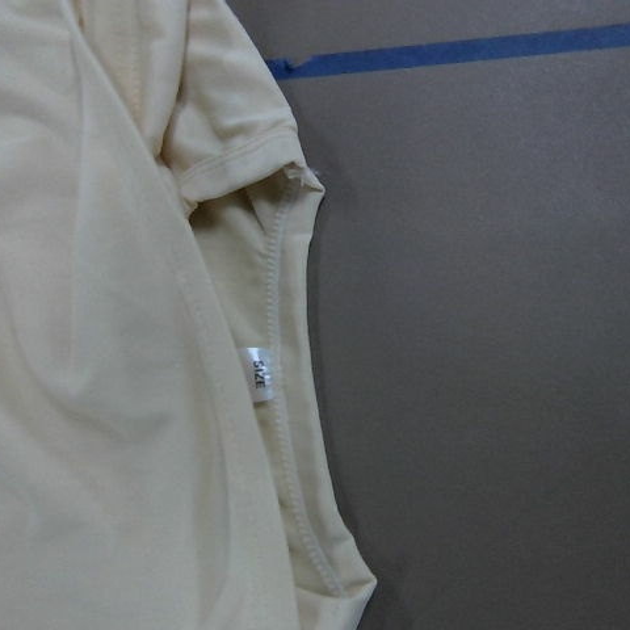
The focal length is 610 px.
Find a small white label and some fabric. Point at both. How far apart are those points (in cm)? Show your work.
Small white label: pixel (256, 361), depth: about 23.1 cm
Fabric: pixel (158, 499), depth: about 22.1 cm
Offset in the image plane: about 6.0 cm
Depth offset = 23.1 - 22.1 = 1.0 cm
Total distance = sqrt(offset in the image plane^2 + depth offset^2) = sqrt(6.0^2 + 1.0^2) = 6.1 cm
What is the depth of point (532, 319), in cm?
22.8
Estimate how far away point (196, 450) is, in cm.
22.3
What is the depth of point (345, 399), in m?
0.229
